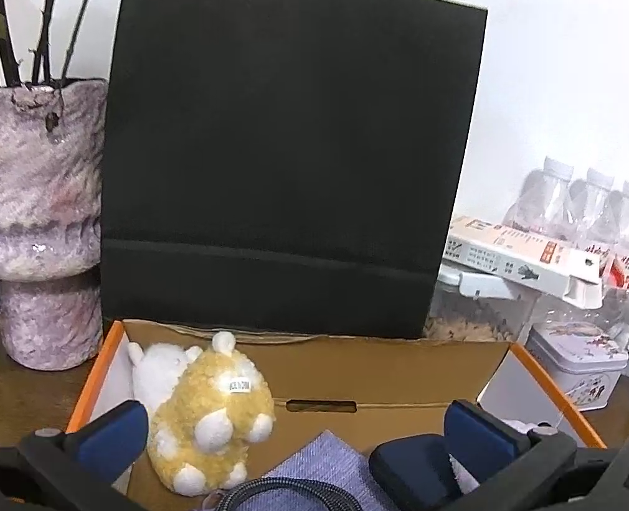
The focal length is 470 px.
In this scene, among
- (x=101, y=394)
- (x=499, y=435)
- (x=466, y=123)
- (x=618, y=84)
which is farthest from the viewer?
(x=618, y=84)

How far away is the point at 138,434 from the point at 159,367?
0.598 ft

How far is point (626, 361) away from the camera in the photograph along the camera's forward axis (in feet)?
1.284

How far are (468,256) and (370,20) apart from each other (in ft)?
0.656

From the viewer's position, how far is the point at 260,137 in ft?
0.998

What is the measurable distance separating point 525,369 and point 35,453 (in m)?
0.363

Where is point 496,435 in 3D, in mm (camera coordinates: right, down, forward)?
(47, 45, 106)

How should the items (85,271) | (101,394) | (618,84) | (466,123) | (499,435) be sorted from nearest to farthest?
(499,435) → (101,394) → (466,123) → (85,271) → (618,84)

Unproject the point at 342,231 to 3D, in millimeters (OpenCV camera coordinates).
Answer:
(20, -17, 330)

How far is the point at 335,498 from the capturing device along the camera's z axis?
0.265m

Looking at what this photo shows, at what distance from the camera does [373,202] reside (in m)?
0.323

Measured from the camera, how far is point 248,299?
342 mm

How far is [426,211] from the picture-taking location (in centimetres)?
32.5

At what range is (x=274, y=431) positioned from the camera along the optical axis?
33.4 centimetres

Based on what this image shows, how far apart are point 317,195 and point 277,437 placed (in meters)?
0.180

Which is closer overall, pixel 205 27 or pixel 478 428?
pixel 478 428

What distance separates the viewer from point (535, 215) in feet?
1.444

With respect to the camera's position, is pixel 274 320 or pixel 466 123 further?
pixel 274 320

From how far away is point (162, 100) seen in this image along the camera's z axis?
28.9cm

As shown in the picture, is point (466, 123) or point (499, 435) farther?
point (466, 123)

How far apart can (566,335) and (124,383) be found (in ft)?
1.350

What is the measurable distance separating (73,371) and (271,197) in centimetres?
23.1

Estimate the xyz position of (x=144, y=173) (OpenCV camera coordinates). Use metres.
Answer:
(-0.117, -0.059, 0.305)
